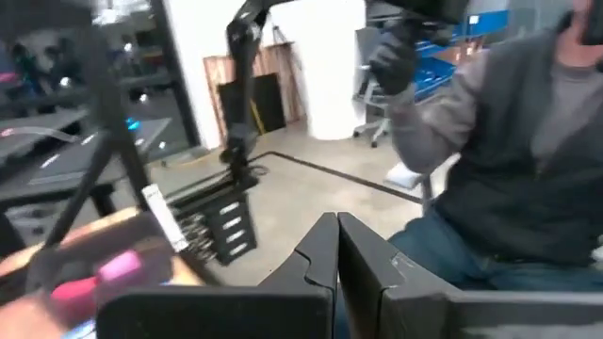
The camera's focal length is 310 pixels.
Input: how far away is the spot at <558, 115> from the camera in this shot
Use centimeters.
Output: 58 cm.
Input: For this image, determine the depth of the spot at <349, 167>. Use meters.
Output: 2.69 m.
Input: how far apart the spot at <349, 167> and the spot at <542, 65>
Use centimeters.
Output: 211 cm.
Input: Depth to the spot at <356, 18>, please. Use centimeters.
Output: 284 cm.
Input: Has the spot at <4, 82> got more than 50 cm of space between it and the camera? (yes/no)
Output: Yes.
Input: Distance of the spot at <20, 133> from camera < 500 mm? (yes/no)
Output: No.
